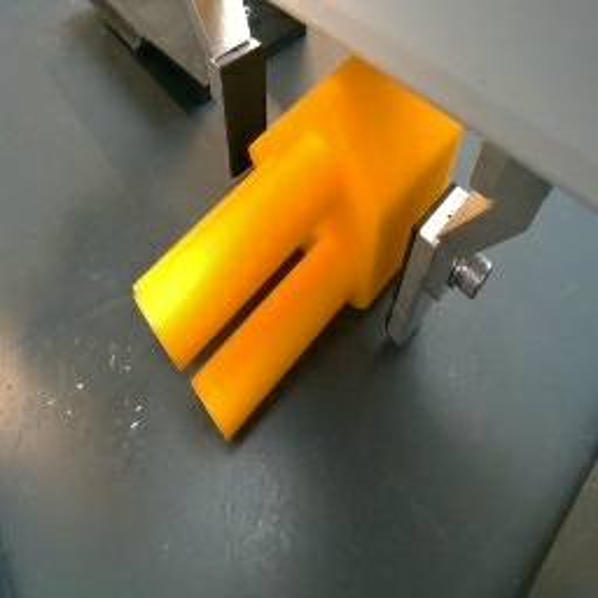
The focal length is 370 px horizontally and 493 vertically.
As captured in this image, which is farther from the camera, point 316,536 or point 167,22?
point 167,22

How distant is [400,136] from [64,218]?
5.89 inches

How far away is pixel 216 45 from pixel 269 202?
0.064 m

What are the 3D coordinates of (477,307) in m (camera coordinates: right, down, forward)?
(0.073, 0.002, 0.143)

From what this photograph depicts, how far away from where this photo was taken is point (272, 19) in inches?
8.70

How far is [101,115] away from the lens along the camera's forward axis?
0.198 m

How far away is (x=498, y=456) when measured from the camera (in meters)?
0.119

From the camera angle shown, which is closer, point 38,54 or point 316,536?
point 316,536

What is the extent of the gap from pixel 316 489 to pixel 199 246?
0.067 metres

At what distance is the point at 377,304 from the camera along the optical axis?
144 millimetres

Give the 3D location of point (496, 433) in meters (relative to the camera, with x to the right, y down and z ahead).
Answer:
(0.069, 0.033, 0.122)

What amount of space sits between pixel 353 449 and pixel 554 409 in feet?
0.232

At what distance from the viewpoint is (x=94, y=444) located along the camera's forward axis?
0.405 feet

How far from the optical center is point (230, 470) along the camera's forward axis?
119 millimetres

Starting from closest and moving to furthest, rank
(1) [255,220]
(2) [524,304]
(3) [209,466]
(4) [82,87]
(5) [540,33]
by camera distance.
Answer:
(5) [540,33] < (1) [255,220] < (3) [209,466] < (2) [524,304] < (4) [82,87]

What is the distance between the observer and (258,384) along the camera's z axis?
4.51 inches

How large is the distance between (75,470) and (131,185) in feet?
0.328

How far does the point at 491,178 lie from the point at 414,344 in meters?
0.062

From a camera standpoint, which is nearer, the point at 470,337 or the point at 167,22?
the point at 470,337

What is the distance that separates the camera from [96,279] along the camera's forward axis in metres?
0.152

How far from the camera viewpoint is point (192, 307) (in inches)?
3.65

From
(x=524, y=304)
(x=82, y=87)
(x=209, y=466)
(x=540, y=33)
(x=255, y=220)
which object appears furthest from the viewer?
(x=82, y=87)

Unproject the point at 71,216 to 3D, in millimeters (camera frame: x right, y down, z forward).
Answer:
(-102, -30, 167)
